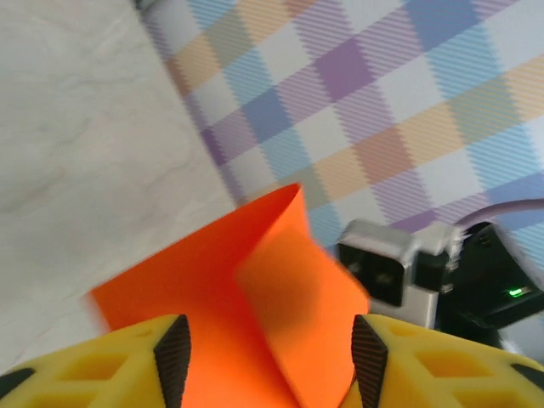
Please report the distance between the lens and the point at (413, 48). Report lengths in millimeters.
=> 580 millimeters
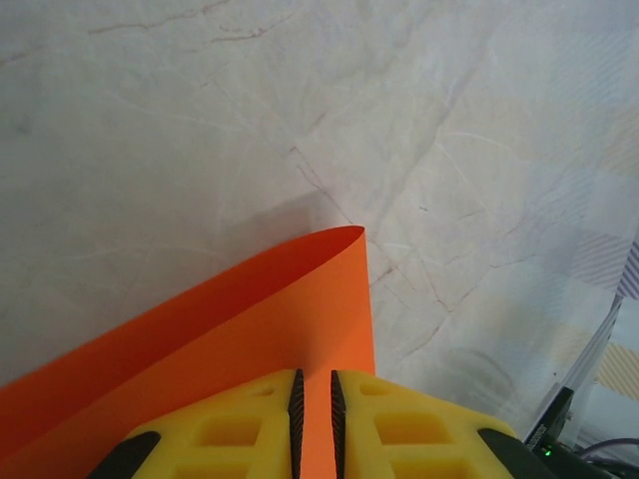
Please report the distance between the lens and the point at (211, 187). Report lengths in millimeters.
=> 75 millimeters
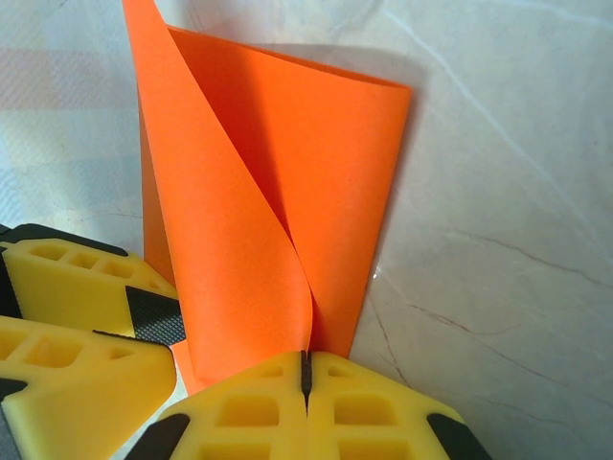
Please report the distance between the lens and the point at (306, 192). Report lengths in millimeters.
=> 75 millimeters
